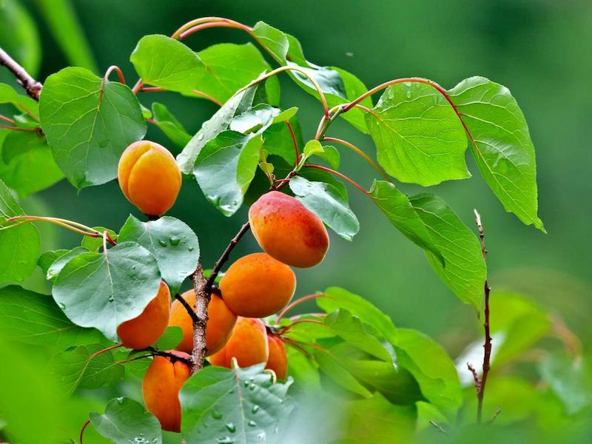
**Question:** Before I go further, how long is the green leaf located at x=500, y=145 (m)? Format: JSON
**Answer:** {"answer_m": 0.088}

**Question:** How far from the camera would you say the apricot located at x=288, y=230 is (m)? Format: JSON
**Answer:** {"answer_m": 0.545}

**Question:** Depth to the green leaf located at x=500, y=145, please. [m] Format: JSON
**Answer:** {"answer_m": 0.613}

**Question:** Whats the length of the apricot located at x=288, y=230
[m] Format: JSON
**Answer:** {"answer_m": 0.041}

